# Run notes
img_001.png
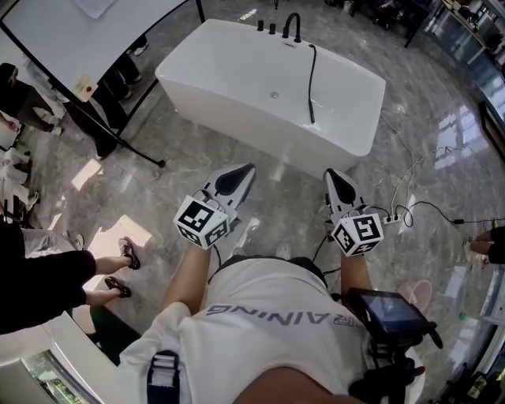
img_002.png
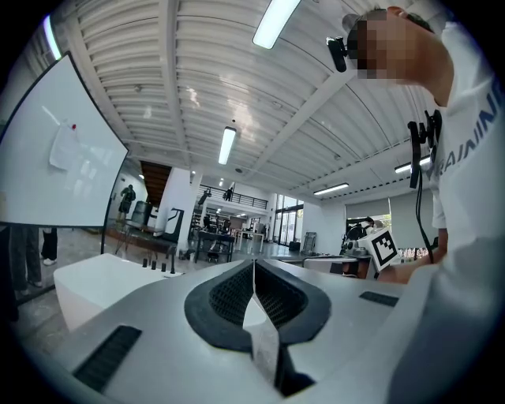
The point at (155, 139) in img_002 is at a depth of 8 feet.
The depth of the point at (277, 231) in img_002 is 18 feet.
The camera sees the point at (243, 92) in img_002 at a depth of 4 feet.
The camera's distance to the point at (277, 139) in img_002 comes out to 7 feet.
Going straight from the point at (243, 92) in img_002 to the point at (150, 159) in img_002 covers 12 feet.
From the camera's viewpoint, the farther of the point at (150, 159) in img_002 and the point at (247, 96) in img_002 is the point at (150, 159) in img_002.
